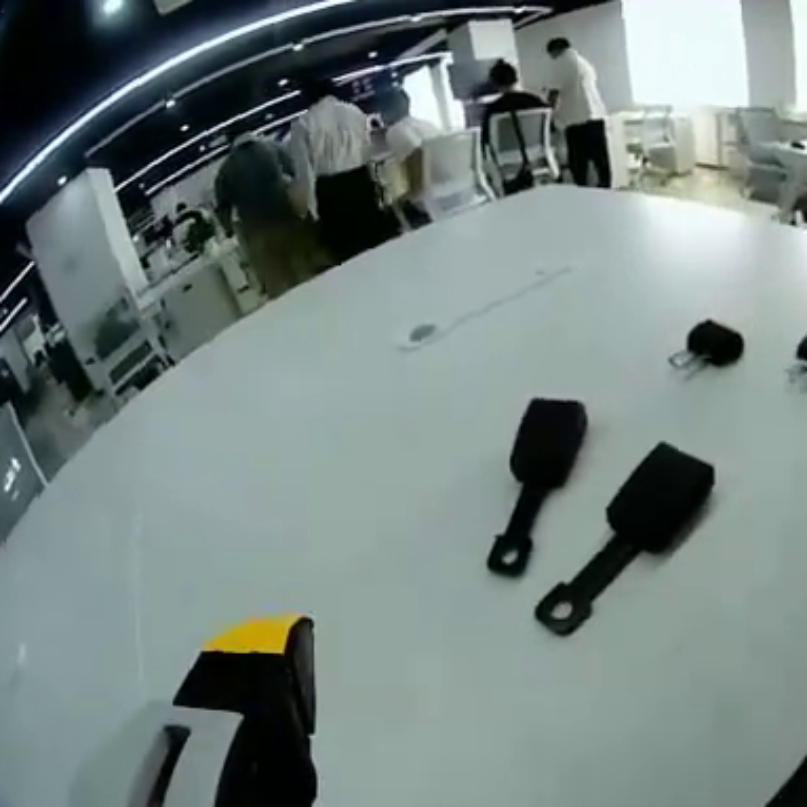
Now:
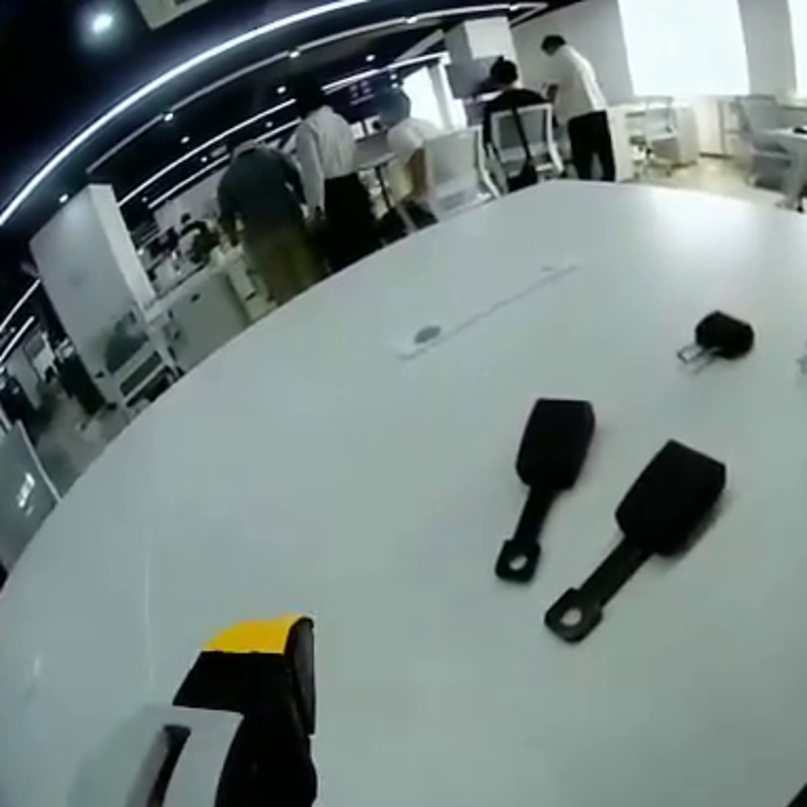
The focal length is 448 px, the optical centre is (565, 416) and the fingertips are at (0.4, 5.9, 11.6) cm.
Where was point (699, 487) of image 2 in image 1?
[687, 488]
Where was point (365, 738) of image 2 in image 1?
[359, 732]
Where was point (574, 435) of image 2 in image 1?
[567, 434]
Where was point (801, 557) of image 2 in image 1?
[787, 557]
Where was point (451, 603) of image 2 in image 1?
[443, 598]
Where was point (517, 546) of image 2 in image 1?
[509, 541]
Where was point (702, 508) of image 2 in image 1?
[690, 508]
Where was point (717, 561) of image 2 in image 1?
[706, 559]
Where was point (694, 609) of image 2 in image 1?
[682, 606]
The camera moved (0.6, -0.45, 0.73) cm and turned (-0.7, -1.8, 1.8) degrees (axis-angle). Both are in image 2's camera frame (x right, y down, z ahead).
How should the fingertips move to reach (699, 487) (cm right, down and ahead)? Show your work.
In image 1: (687, 488)
Lens distortion: small
With the camera's turn undone = (687, 488) rotated by (0.7, 1.8, -1.8) degrees = (704, 479)
Shift in y = 479 - 487 = -8 px, too small to triangulate
Estimated depth: about 27.2 cm
Right of the camera: about 8.4 cm
Down from the camera: about 4.5 cm
From the fingertips = (right, down, depth) - fingertips = (8.4, 4.5, 27.2) - (0.4, 5.9, 11.6) = (8.0, -1.4, 15.6) cm
Would the fingertips close on that exact spot? no
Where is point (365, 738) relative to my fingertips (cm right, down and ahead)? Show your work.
In image 1: (359, 732)
Lens distortion: too large to triangulate
Estimated depth: about 20.6 cm
Right of the camera: about -12.5 cm
Down from the camera: about 20.1 cm
From the fingertips = (right, down, depth) - fingertips = (-12.5, 20.1, 20.6) - (0.4, 5.9, 11.6) = (-12.9, 14.2, 9.0) cm
Would the fingertips close on that exact spot? no
